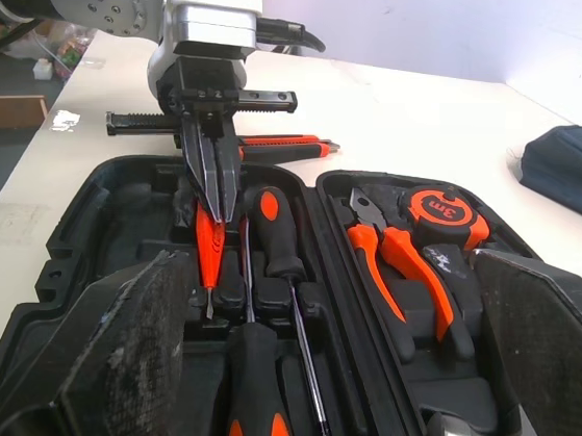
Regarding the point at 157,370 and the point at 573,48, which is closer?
the point at 157,370

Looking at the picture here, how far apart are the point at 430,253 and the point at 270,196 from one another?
0.111 meters

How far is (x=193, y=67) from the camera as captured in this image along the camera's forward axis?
0.238 metres

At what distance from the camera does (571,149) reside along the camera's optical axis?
1.320ft

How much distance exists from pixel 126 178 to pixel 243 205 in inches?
3.18

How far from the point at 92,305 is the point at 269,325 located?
0.144m

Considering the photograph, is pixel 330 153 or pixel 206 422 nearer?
pixel 206 422

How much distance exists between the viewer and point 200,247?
0.746 feet

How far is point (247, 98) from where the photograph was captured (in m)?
0.261

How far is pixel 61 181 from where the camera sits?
29.1 cm

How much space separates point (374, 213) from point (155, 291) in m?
0.233

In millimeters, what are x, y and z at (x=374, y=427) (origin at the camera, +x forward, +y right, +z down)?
(157, 32, 82)

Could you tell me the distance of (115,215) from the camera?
0.257 metres

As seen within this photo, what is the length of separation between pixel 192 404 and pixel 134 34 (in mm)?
262

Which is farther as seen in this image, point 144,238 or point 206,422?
point 144,238

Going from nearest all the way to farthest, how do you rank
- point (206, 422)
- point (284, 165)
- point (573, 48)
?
point (206, 422) → point (284, 165) → point (573, 48)

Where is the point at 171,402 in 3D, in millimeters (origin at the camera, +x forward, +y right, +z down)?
(80, -23, 36)

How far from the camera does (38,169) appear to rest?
0.978ft

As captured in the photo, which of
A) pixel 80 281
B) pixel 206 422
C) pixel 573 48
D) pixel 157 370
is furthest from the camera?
pixel 573 48

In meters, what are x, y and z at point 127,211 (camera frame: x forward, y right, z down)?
(0.265, -0.104, -0.004)

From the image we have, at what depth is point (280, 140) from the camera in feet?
1.273

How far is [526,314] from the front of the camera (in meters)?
0.075

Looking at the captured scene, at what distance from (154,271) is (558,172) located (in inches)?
18.31
